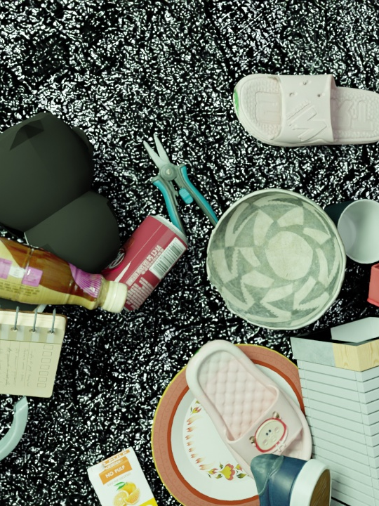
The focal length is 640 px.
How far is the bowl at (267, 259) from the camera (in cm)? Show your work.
Edges: (276, 189), (276, 330)
Real size across the view ≈ 18.3 cm
Size in pixels = 330 − 189 = 141 px
Distance = focal length × real size ÷ size in pixels = 640 × 18.3 ÷ 141 = 83.1 cm
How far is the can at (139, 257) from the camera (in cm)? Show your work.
Edges: (183, 233), (123, 307)
Real size across the view ≈ 11.7 cm
Size in pixels = √((183 − 123)² + (307 − 233)²) = 95 px
Distance = focal length × real size ÷ size in pixels = 640 × 11.7 ÷ 95 = 78.8 cm
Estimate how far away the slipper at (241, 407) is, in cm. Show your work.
Edges: (221, 340), (298, 458)
Real size across the view ≈ 18.1 cm
Size in pixels = √((298 − 221)² + (458 − 340)²) = 141 px
Distance = focal length × real size ÷ size in pixels = 640 × 18.1 ÷ 141 = 82.2 cm
